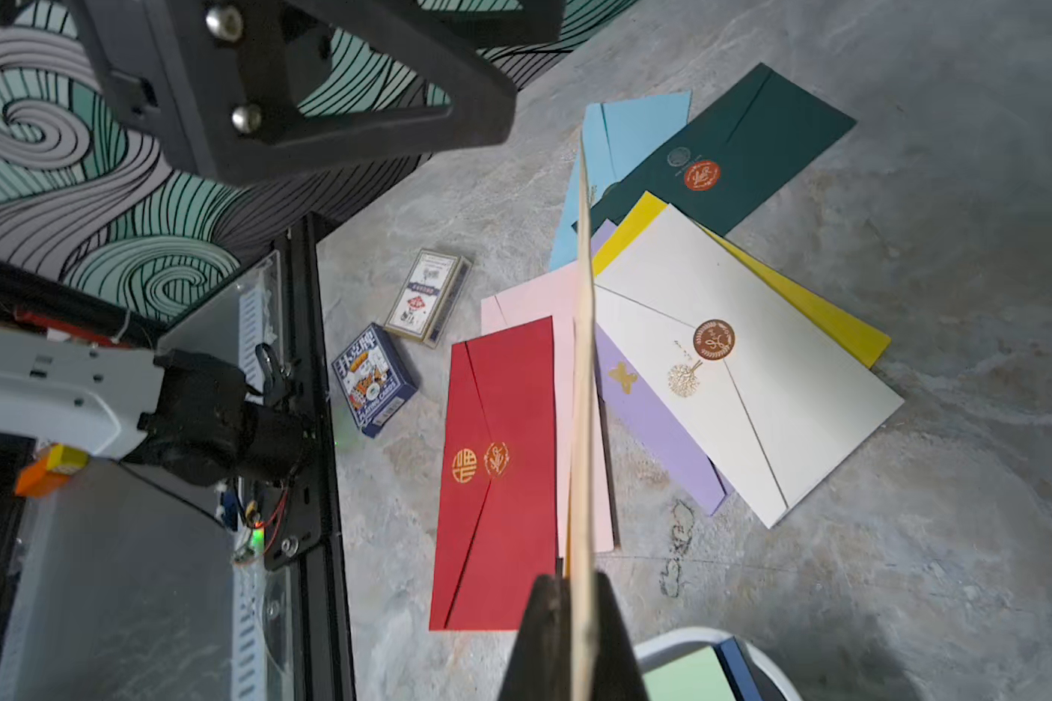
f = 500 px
Prompt: I'm curious how wide the white envelope at (786, 405) is.
Response: roughly 11 cm

Prompt: real length of the white envelope at (786, 405)?
Response: Around 23 cm, longest side.

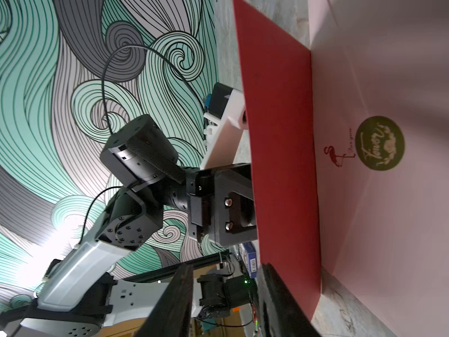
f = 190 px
Prompt: I'm curious how wide the round green seal at (378, 136) is.
Response: roughly 3 cm

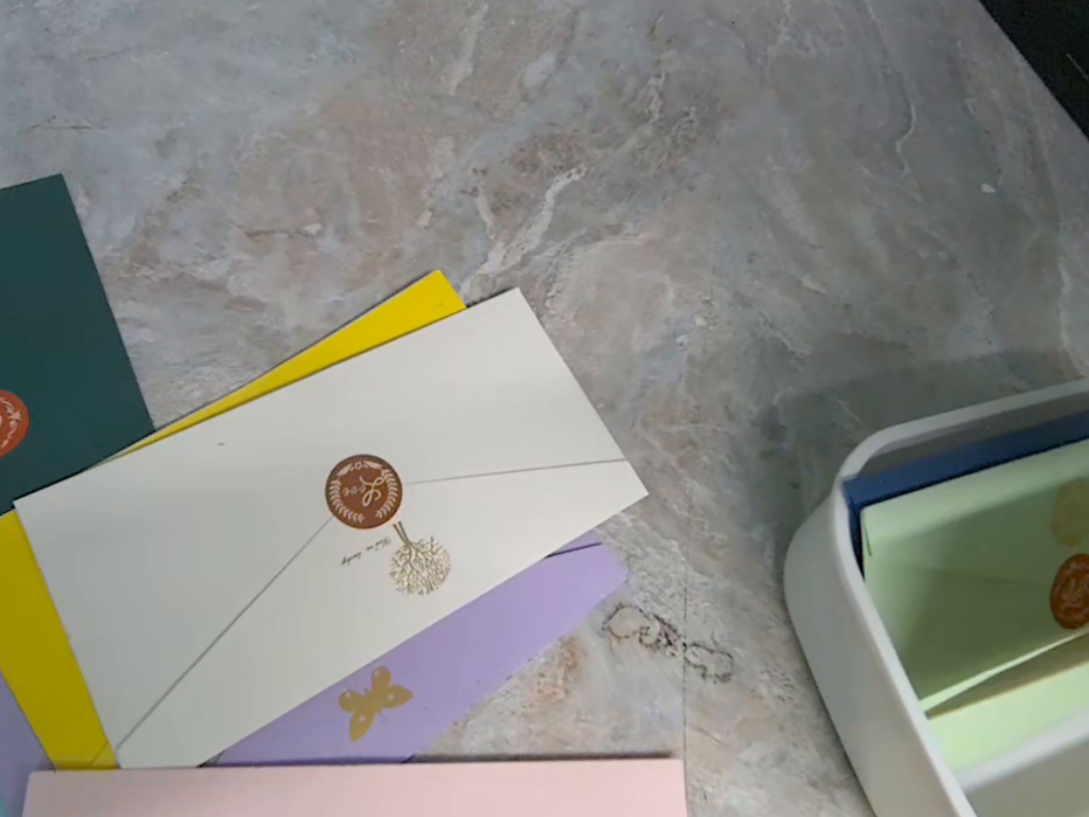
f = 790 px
Prompt: I'm curious how wide the cream envelope at (247, 556) is.
Response: roughly 11 cm

